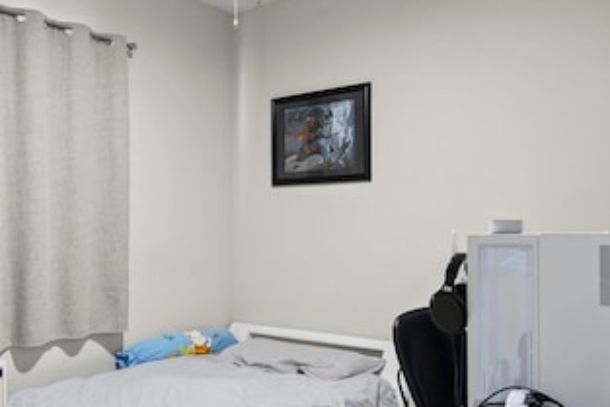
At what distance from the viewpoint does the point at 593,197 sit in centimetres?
327

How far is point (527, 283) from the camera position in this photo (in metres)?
1.40

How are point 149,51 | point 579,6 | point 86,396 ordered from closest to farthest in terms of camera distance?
point 86,396, point 579,6, point 149,51

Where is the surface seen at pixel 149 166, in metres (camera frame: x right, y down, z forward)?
(-1.02, -0.24, 3.92)

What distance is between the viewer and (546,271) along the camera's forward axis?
137cm

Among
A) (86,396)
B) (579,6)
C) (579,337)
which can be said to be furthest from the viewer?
(579,6)

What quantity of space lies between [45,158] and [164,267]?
1.16 metres

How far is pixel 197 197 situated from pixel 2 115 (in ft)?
5.16

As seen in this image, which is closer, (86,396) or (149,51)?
(86,396)

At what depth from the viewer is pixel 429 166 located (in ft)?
12.3

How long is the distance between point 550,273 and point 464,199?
7.54 ft

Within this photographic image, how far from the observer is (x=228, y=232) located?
4569 millimetres

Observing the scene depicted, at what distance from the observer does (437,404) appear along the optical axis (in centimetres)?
242

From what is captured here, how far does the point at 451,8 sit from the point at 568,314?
2.73 m

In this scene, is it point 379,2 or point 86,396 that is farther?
point 379,2

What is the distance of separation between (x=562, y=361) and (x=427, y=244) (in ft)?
7.88

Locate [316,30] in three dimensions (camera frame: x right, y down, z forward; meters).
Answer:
(0.06, -1.15, 4.21)

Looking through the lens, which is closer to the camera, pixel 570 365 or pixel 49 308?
pixel 570 365

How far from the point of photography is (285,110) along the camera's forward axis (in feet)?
14.2

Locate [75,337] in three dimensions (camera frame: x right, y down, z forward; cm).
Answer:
(-129, 75, 330)

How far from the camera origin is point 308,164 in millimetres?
4212

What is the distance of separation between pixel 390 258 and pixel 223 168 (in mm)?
1423

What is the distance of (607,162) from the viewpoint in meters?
3.24
